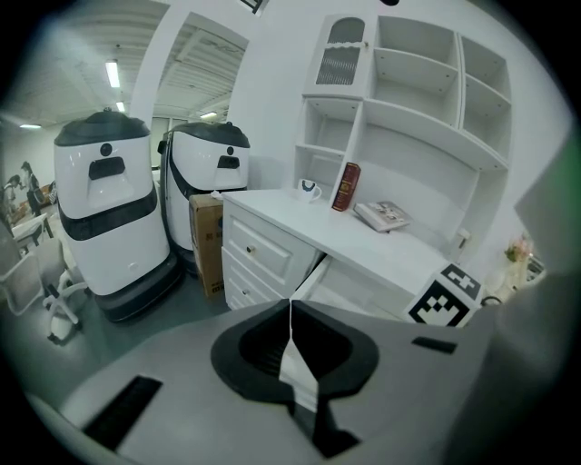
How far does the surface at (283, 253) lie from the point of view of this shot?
384 millimetres.

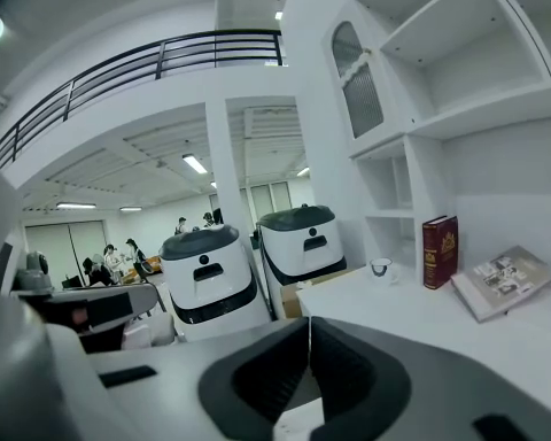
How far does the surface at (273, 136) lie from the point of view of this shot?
3304 millimetres.

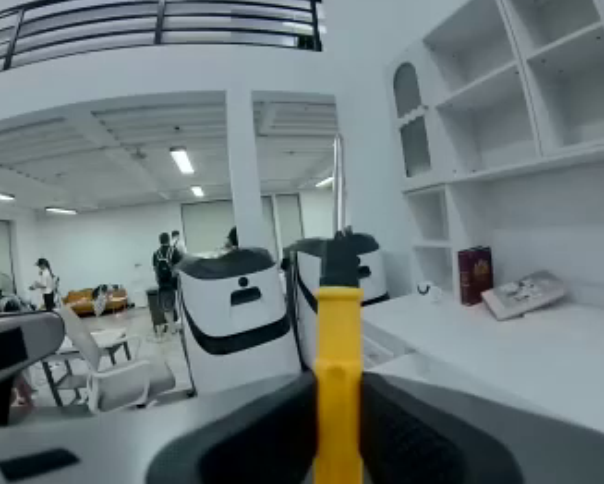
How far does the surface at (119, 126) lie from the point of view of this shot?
3066 millimetres.

